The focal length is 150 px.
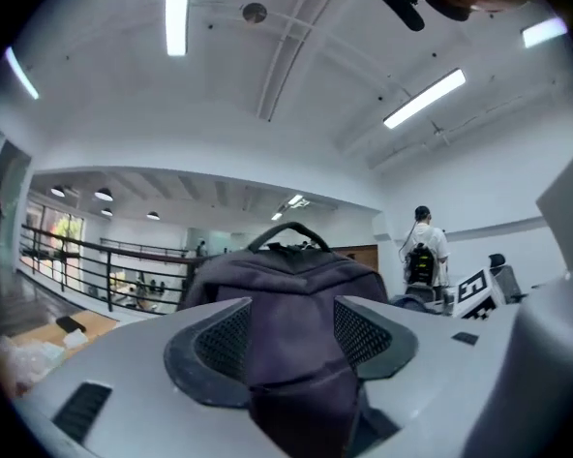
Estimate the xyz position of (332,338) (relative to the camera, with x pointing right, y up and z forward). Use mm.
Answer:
(55, -137, 153)

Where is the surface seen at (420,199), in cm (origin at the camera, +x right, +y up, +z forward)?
(262.1, 56.7, 219.7)

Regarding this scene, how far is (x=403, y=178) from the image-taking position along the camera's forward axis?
99.94 inches

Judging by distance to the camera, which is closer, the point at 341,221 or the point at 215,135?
the point at 215,135

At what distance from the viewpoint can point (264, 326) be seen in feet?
0.444

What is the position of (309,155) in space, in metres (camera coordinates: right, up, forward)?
(0.407, 1.354, 2.487)

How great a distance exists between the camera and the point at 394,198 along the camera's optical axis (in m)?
2.752

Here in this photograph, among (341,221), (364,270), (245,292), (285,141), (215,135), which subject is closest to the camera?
(245,292)

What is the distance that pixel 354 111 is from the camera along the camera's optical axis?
1.934 m

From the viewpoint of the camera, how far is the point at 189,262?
1.718 meters

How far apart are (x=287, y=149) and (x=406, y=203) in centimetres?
262.3

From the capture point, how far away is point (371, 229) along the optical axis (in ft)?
11.117

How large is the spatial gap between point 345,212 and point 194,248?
5942 mm

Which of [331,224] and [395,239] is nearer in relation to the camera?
[395,239]

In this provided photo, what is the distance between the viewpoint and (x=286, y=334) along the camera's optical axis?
0.140m

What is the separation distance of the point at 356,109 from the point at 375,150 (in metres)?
1.097

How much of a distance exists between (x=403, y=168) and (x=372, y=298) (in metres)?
3.645

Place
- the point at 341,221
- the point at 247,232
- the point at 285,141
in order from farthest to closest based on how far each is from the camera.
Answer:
the point at 247,232, the point at 341,221, the point at 285,141

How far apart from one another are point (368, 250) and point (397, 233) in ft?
3.279

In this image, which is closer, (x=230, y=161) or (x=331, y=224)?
(x=230, y=161)

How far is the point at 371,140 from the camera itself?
7.867 feet

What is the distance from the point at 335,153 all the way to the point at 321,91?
1242mm

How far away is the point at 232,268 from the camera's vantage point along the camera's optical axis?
0.153m
